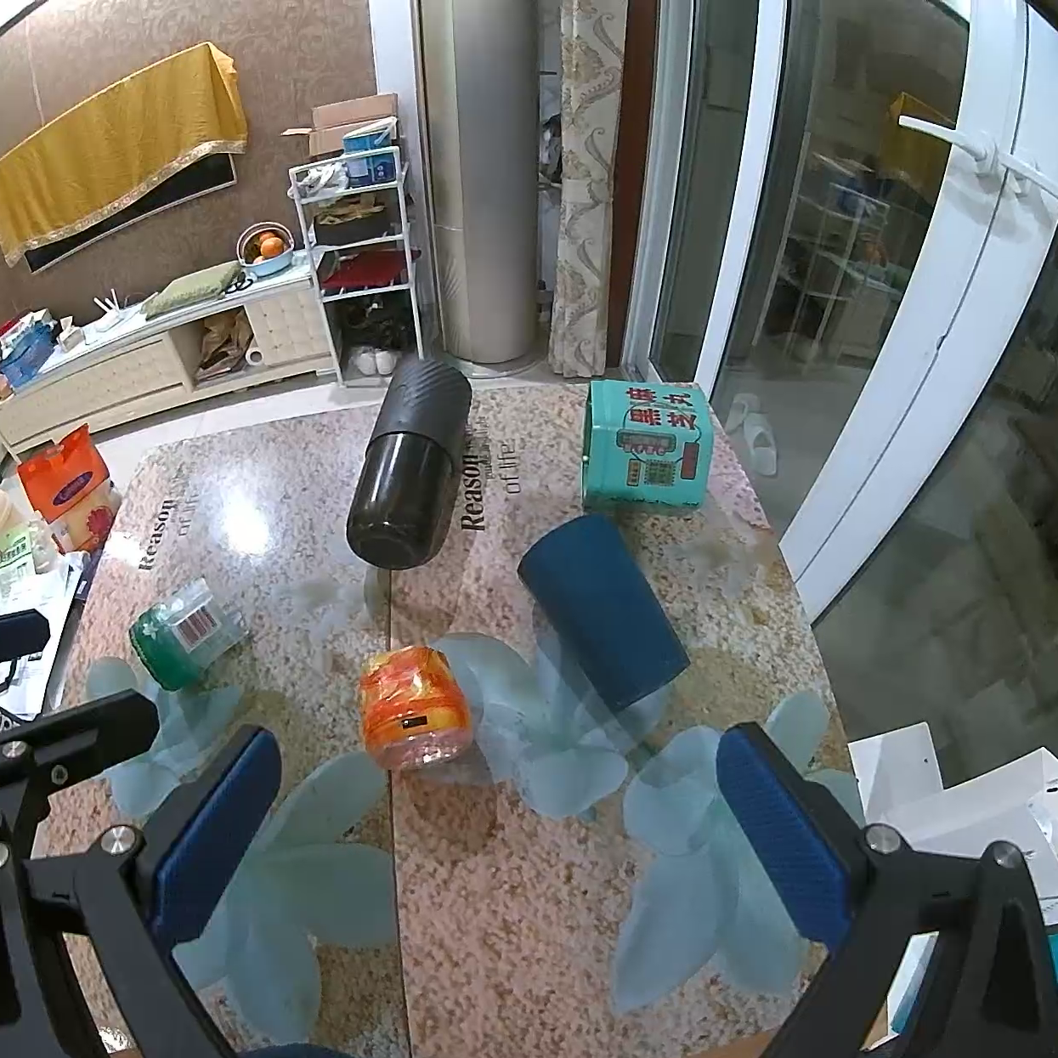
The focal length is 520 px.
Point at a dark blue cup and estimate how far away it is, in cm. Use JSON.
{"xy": [602, 622], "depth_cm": 31.7}
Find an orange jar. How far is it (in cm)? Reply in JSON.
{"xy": [414, 705], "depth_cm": 27.8}
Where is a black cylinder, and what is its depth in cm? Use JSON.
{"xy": [404, 472], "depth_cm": 37.3}
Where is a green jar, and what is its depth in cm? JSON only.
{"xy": [182, 638], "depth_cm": 31.7}
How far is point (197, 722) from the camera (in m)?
0.339
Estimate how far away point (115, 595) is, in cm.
40.2
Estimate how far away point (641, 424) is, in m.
0.350
